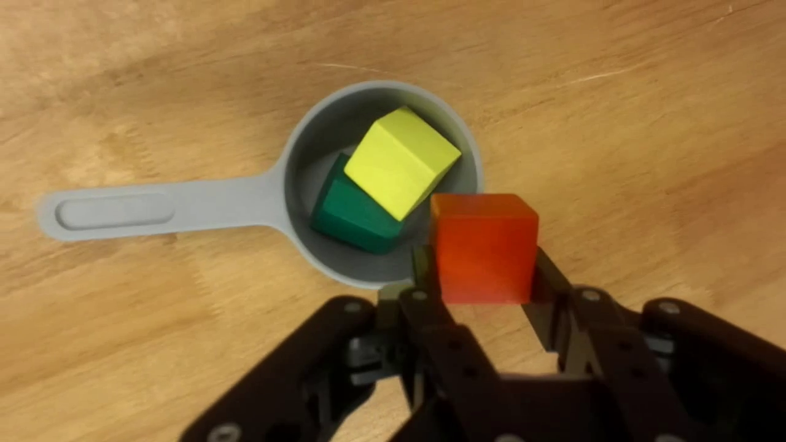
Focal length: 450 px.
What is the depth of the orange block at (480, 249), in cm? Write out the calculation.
Physical size ≈ 3.4 cm
Opposite edges: (434, 249), (537, 249)
Size in the image = 537 - 434 = 103 px
Distance from the camera = focal length · physical size / size in the image = 450 · 3.4 / 103 = 14.9 cm
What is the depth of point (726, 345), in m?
0.104
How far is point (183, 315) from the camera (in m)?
0.234
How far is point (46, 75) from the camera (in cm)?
20.1
